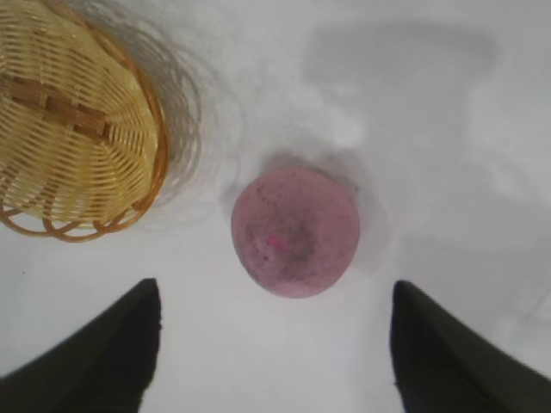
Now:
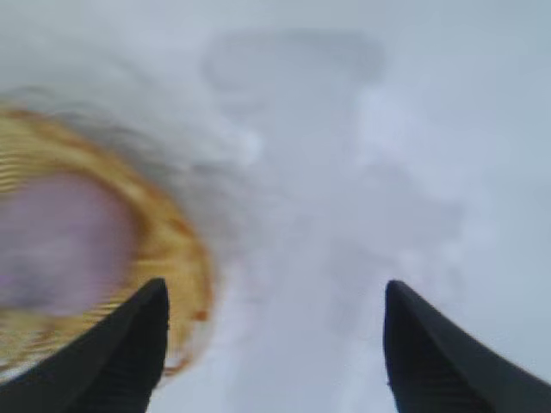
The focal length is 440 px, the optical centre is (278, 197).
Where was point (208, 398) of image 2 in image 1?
[200, 268]
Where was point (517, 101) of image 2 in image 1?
out of view
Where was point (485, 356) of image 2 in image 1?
on the gripper
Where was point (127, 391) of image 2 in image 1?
on the gripper
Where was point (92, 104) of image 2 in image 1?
out of view
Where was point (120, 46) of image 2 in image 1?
out of view
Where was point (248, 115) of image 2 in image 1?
out of view
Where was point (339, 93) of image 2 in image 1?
out of view
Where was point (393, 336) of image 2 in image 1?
on the gripper
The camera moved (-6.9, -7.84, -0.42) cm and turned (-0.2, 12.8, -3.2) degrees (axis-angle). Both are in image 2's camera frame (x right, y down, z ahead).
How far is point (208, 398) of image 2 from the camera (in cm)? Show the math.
Same point in image 1: (200, 268)
Lens distortion: small
Without the rotation = (200, 268) rotated by (0.2, -12.8, 3.2) degrees = (88, 264)
Shift in y = 264 - 398 = -134 px
Pixels from centre = 264 - 197 = 67 px
Depth = (focal length × move down - pixels from centre × move ahead) / shift = (440 × (-7.84) - 67 × (-0.42)) / (-134) = (-3449.6 - (-28.14)) / (-134) = -3421.46 / (-134) = 25.5 cm
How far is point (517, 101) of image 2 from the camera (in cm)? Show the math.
Same point in image 1: out of view, so can't triangulate
Depth ≈ 24.1 cm
